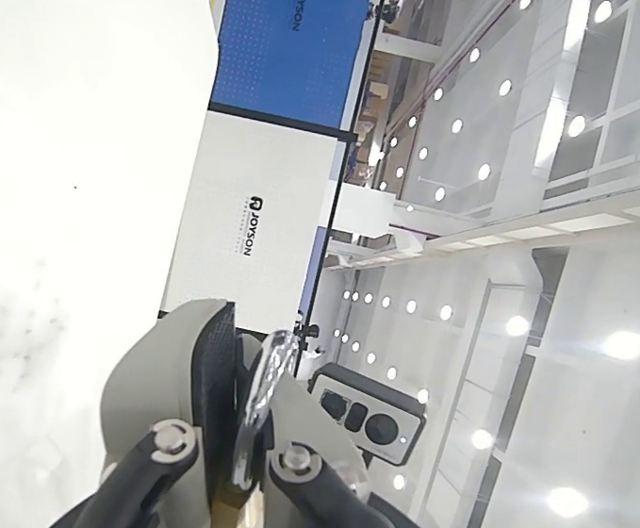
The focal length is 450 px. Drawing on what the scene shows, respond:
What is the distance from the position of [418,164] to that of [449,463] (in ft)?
22.36

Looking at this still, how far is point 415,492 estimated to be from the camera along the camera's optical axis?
9232mm

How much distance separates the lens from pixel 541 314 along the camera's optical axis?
8.26 metres

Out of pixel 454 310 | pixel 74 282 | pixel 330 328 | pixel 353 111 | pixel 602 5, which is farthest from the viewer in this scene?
pixel 330 328

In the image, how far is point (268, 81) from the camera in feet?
9.99

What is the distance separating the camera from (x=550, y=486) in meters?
6.87

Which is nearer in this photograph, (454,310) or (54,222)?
(54,222)

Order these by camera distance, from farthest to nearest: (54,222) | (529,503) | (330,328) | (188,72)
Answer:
(330,328) → (529,503) → (188,72) → (54,222)

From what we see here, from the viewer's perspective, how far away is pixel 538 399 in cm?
758.9

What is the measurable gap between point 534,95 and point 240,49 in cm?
739.1

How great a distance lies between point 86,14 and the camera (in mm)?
241

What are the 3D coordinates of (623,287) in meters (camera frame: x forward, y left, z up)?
(6.864, -4.192, -0.345)

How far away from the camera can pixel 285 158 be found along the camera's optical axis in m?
3.07

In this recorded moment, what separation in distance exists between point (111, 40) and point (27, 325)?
0.592 feet

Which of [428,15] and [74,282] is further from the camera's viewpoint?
[428,15]

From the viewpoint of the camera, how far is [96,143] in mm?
287

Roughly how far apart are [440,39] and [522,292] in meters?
6.65

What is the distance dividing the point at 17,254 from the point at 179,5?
28.6 cm

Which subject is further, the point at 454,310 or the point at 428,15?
the point at 428,15

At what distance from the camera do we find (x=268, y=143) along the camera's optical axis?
3062 millimetres

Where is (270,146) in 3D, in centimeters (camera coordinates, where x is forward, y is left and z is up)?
(306.4, 32.2, 74.7)

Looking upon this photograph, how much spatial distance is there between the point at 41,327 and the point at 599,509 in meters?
7.77

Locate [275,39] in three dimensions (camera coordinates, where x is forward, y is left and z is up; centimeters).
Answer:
(303.5, 28.5, 137.9)
